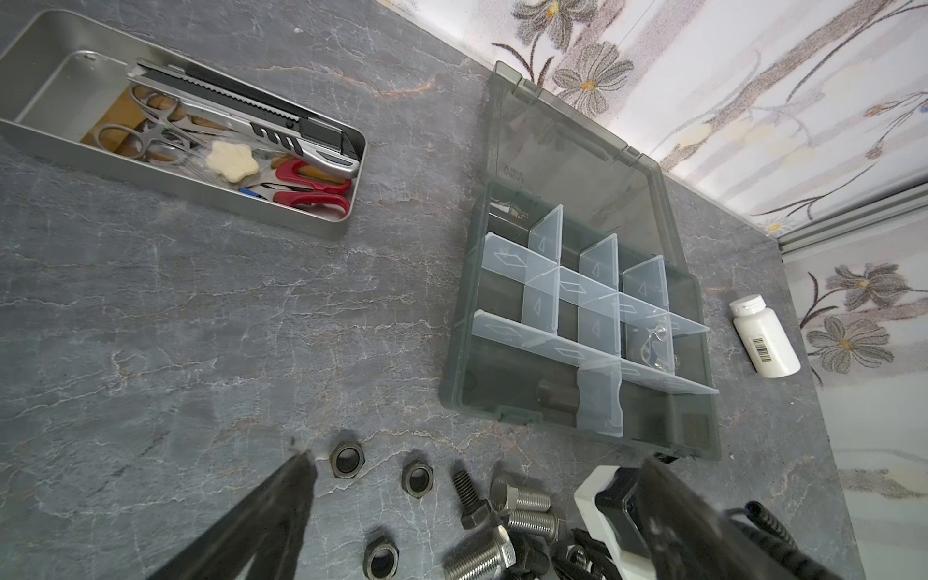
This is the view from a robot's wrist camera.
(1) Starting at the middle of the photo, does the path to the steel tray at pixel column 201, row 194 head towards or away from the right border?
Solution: Away from
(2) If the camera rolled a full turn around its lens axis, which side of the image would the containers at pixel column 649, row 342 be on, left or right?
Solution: Right
